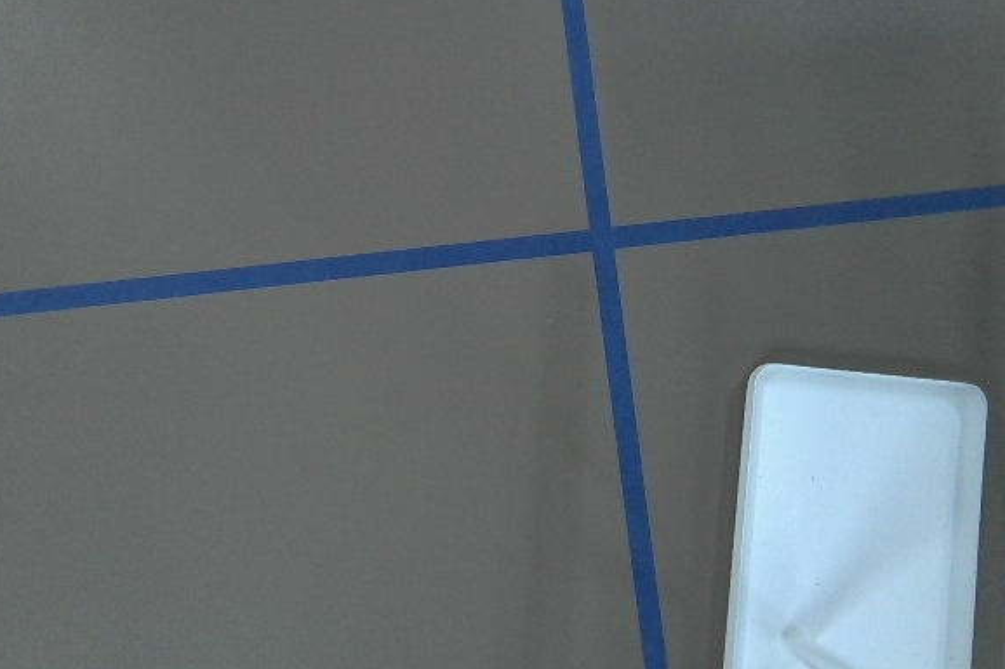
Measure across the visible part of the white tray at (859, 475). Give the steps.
Real size ~ 11.1 cm
Edges: (736, 523), (975, 540)
Size in the image = sqrt((975 - 736)**2 + (540 - 523)**2) = 240 px
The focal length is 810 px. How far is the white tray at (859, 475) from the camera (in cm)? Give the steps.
Depth = focal length * real size / size in the image = 810 * 11.1 / 240 = 37.5 cm
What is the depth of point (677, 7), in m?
0.375
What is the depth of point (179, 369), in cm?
35.4
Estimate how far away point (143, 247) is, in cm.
35.7
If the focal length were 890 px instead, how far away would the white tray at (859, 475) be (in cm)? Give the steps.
Depth = focal length * real size / size in the image = 890 * 11.1 / 240 = 41.2 cm
